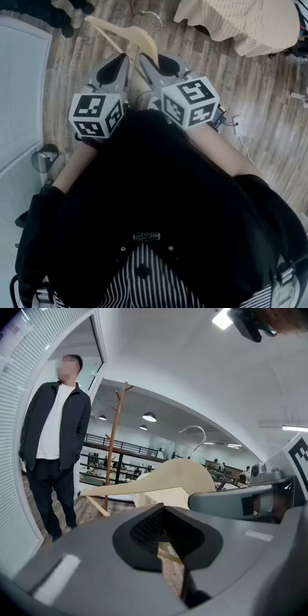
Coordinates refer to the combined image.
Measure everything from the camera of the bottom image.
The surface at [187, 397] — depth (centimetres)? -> approximately 160.5 centimetres
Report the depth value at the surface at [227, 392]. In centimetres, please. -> approximately 165.9 centimetres
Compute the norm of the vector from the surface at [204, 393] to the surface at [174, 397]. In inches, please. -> approximately 34.0 inches
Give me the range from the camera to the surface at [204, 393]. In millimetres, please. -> approximately 1655 millimetres
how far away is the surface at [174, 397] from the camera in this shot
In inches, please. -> approximately 60.9 inches
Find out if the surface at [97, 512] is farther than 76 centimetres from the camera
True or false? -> true
